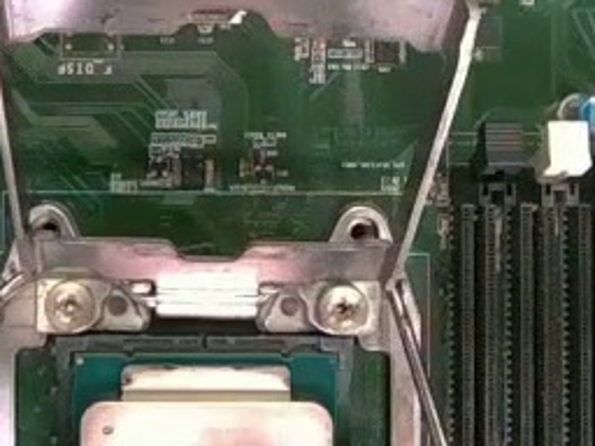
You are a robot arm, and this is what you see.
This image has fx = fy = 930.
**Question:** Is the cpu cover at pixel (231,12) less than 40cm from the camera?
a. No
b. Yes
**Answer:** b. Yes

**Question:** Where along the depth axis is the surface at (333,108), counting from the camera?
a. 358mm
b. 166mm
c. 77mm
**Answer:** b. 166mm

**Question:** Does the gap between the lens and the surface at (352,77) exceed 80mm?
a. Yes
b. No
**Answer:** a. Yes

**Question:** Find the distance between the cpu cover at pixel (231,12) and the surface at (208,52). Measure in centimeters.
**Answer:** 0.8cm

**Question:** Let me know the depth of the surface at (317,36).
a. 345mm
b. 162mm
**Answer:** b. 162mm

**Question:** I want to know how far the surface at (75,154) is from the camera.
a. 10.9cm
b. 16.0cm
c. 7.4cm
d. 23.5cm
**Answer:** b. 16.0cm

